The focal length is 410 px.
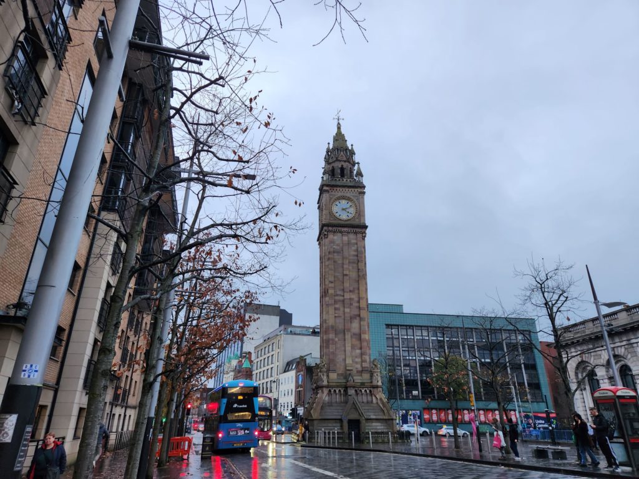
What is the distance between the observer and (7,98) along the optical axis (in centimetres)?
1112

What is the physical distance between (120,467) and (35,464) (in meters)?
11.4

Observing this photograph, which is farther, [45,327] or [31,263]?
[31,263]

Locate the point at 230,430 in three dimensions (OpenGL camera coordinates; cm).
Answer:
(-600, -1286, -2788)

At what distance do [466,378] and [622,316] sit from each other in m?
42.1

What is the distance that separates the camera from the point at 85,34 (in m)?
15.8

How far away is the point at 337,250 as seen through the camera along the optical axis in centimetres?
5259

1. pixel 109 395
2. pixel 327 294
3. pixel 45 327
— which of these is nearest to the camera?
pixel 45 327

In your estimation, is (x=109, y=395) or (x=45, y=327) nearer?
(x=45, y=327)

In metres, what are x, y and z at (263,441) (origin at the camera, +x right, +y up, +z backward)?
(-6.74, -24.38, -49.91)

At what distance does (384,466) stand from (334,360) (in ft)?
93.8

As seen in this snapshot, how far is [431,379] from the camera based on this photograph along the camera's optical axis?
74375 mm

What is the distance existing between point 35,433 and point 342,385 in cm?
3314

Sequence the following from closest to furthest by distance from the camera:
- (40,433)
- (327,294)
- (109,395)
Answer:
1. (40,433)
2. (109,395)
3. (327,294)

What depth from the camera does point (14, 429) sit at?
410 cm

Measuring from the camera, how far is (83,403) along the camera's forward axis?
2069 cm

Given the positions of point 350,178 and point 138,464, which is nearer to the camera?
point 138,464

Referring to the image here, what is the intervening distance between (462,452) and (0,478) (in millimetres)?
27053

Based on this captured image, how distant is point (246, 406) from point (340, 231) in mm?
29657

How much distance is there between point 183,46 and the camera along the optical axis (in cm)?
732

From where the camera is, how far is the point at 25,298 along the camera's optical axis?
44.7 feet

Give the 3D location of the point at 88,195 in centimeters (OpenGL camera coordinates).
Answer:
(-287, 55, -515)

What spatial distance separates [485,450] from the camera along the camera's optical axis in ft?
88.7
